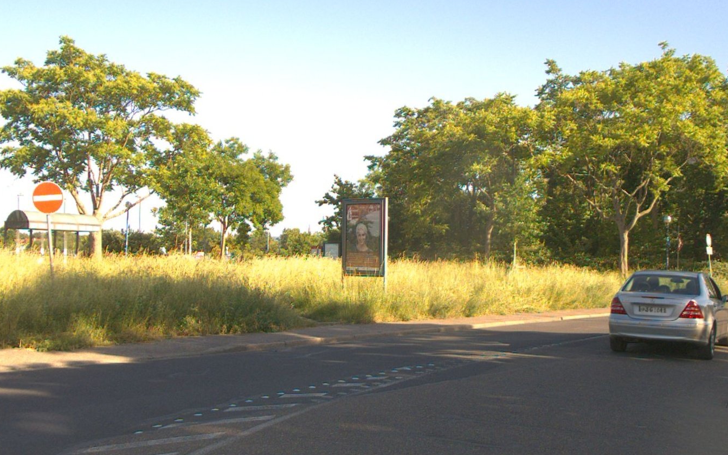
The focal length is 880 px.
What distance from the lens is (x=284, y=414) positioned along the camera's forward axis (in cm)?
867

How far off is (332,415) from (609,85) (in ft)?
137

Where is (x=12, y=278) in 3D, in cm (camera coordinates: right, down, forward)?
(-729, 102, 1793)

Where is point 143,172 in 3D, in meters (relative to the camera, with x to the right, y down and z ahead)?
(-11.83, -2.82, 46.77)

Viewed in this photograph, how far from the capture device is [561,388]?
11.0 meters

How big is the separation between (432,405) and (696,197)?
1820 inches

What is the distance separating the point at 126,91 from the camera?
43.1 m

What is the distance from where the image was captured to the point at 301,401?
9.40 m

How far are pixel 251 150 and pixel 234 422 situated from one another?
4704 cm

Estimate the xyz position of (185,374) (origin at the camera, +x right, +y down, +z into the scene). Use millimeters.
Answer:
(-2367, 1858, 11507)

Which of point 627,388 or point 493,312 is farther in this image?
point 493,312

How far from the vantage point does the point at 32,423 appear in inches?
309

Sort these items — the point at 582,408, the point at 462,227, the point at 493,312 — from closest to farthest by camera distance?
1. the point at 582,408
2. the point at 493,312
3. the point at 462,227

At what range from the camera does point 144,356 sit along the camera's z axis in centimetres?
1365

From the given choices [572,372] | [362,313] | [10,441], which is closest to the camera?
[10,441]

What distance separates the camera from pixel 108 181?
46686mm

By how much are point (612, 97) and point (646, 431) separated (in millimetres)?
39270

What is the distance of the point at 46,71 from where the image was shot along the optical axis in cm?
4268

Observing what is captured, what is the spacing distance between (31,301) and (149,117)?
35.7 meters

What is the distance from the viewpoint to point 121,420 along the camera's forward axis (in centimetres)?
810

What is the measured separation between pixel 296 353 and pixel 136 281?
154 inches

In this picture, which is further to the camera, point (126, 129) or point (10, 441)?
point (126, 129)

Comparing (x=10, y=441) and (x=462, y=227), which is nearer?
(x=10, y=441)
